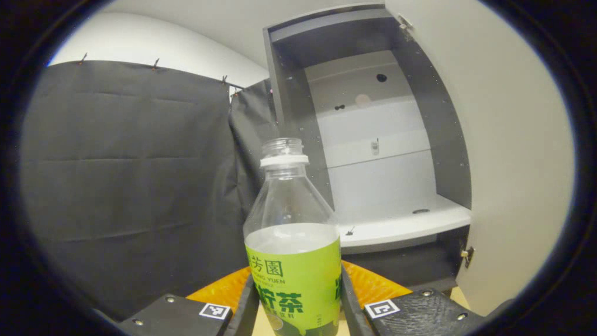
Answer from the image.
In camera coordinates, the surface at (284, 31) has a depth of 16.1 inches.
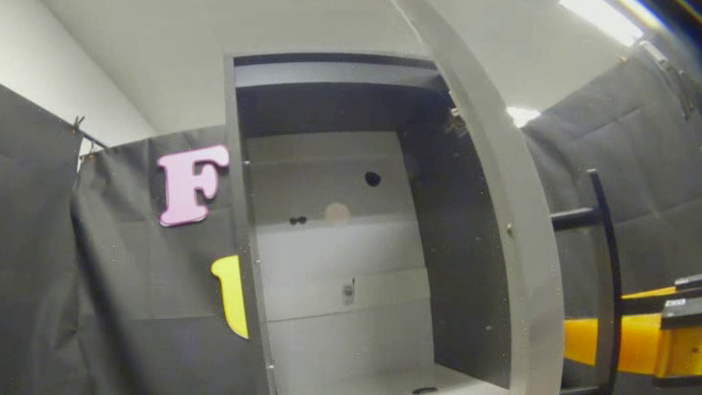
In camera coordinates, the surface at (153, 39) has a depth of 69.0 inches.
